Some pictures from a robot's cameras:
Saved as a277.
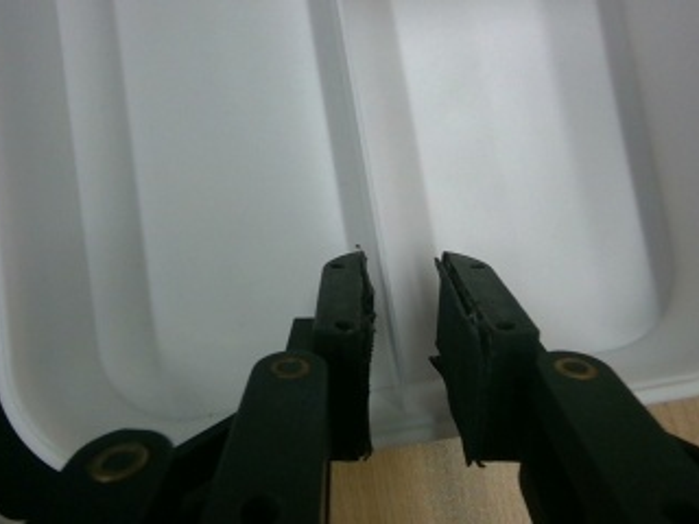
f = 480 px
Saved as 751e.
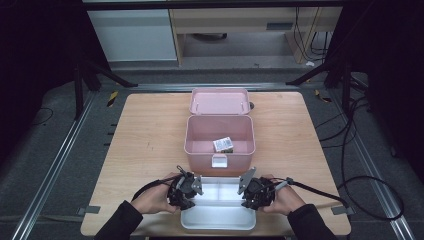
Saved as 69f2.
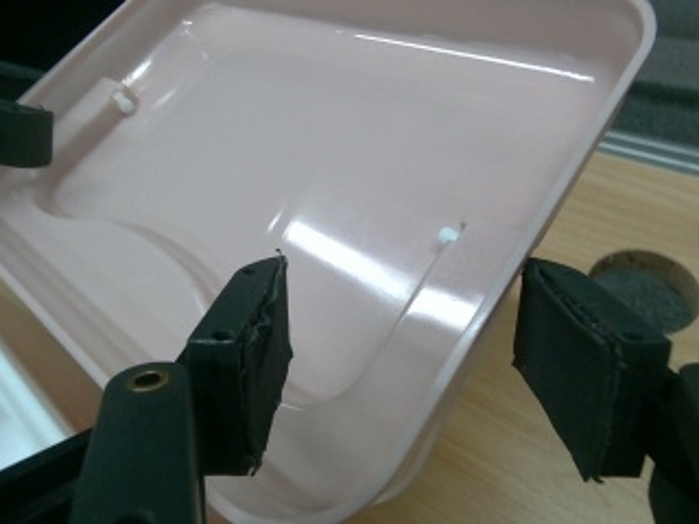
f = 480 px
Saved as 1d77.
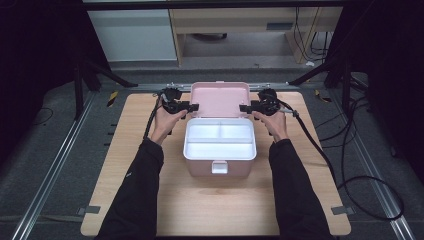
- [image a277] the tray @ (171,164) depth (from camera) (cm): 12.2
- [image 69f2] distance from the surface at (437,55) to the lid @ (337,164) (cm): 6.0
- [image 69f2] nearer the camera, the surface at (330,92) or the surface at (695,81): surface at (330,92)
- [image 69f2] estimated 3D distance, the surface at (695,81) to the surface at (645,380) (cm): 139.3
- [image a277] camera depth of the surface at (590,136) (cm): 12.4
